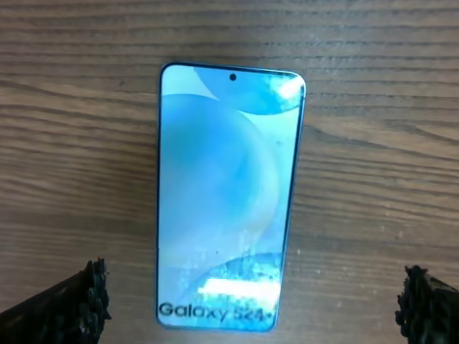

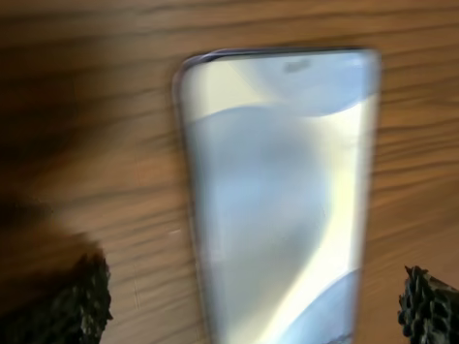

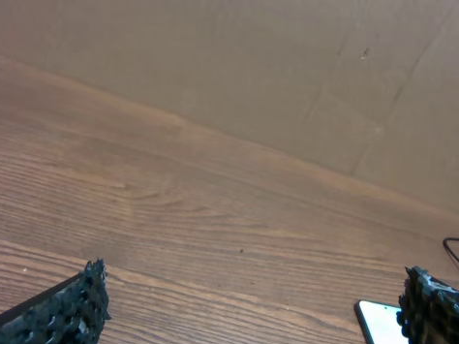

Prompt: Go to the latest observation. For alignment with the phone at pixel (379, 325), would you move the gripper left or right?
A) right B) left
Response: A)

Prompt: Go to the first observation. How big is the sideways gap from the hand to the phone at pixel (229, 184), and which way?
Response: 0.6 inches to the left

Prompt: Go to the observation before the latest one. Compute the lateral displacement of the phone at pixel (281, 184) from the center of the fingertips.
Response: 0.4 inches to the right

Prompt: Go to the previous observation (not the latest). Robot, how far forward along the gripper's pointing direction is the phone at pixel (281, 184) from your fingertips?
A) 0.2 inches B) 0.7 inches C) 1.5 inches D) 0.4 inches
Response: C)

